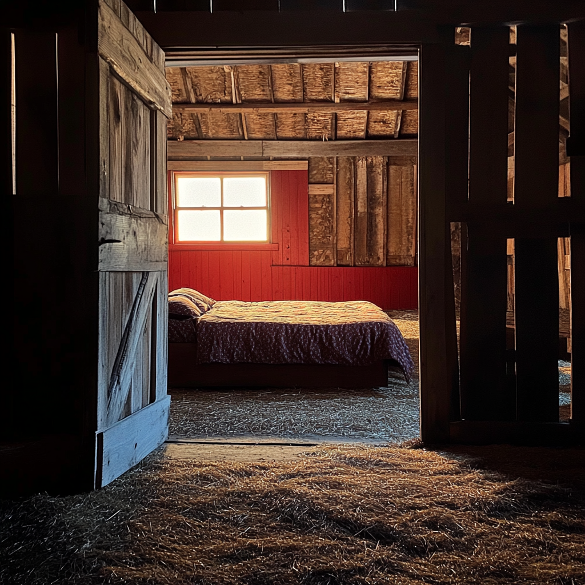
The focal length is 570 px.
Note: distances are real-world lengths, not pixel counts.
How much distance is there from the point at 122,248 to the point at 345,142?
7.49 meters

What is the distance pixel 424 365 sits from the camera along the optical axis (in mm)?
3154

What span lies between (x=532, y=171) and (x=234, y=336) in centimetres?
267

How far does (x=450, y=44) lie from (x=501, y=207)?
0.94m

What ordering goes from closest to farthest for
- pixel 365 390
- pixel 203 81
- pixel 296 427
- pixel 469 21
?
1. pixel 469 21
2. pixel 296 427
3. pixel 365 390
4. pixel 203 81

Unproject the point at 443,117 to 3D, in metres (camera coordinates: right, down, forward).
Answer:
(0.82, -0.95, 3.09)

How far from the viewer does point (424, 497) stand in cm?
241

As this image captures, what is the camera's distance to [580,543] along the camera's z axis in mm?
2018

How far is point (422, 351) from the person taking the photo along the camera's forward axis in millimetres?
3154

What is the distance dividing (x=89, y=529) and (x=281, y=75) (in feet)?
25.3

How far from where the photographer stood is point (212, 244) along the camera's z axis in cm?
969

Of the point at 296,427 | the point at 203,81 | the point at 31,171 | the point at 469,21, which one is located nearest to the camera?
the point at 31,171

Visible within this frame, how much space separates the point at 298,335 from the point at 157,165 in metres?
2.09

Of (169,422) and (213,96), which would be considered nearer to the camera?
(169,422)

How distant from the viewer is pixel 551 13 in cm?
303

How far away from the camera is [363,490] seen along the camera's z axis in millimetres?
2480

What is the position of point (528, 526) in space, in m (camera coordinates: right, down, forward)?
(0.89, 0.88, 2.15)

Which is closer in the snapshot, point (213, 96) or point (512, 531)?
point (512, 531)

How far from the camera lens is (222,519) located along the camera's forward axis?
2215 millimetres

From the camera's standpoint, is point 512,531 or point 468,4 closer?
point 512,531

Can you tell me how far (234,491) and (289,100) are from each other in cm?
760

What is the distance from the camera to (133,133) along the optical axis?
9.53ft

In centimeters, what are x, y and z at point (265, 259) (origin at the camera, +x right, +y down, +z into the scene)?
(-47, -57, 974)
